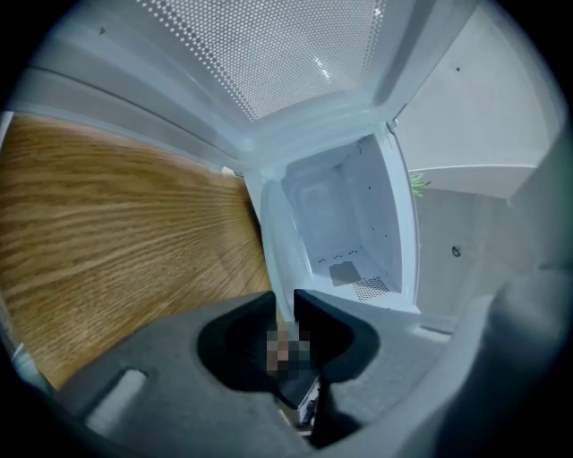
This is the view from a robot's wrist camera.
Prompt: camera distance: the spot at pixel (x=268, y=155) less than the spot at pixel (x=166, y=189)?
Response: no

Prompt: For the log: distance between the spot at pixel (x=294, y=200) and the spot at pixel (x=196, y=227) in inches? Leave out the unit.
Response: 14.1

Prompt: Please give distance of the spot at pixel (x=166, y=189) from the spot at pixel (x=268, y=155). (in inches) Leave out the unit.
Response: 4.8

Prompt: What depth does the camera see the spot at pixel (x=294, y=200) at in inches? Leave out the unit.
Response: 17.3

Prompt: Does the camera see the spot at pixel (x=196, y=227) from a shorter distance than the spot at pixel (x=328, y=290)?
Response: yes

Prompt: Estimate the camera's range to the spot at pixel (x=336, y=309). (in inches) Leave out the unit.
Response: 2.6

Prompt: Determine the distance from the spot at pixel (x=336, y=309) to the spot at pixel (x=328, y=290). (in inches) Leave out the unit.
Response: 9.9

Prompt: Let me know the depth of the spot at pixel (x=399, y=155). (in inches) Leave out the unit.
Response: 5.7

